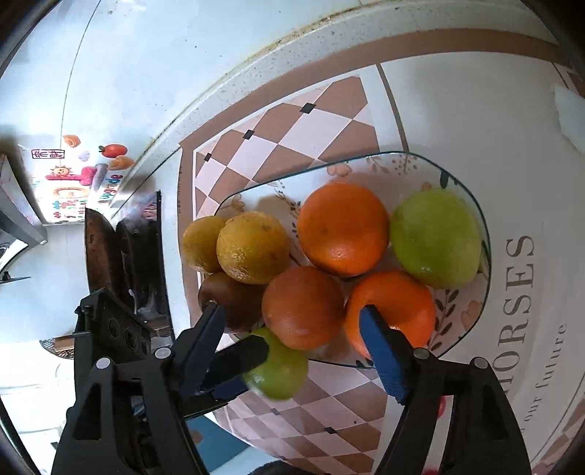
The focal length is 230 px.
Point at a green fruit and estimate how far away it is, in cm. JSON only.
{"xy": [435, 239], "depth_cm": 9.8}
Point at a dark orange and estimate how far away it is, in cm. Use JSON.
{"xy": [344, 223], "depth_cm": 12.8}
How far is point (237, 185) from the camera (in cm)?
25.8
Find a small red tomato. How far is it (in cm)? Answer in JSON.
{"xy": [110, 151], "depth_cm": 29.4}
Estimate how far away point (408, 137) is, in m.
0.15
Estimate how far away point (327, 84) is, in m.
0.18
